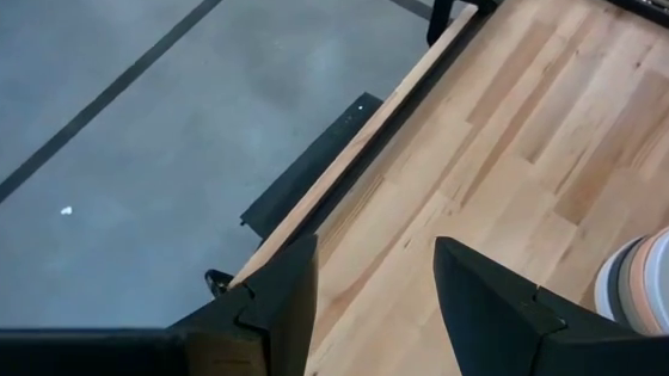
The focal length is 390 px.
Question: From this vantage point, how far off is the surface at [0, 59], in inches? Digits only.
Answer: 71.1

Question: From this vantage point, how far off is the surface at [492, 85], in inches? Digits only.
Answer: 23.1

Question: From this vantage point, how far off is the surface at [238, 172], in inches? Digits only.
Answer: 59.7

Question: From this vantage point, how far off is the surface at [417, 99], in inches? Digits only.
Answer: 23.0

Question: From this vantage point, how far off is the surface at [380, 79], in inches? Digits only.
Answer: 63.6

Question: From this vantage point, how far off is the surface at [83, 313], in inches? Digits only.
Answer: 54.1

